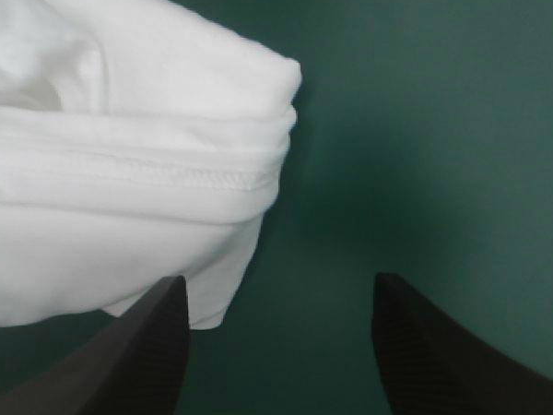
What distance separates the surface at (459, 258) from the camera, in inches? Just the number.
7.4

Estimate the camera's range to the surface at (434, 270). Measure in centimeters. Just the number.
19.0

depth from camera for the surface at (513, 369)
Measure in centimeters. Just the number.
7.7

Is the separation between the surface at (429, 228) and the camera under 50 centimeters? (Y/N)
Y

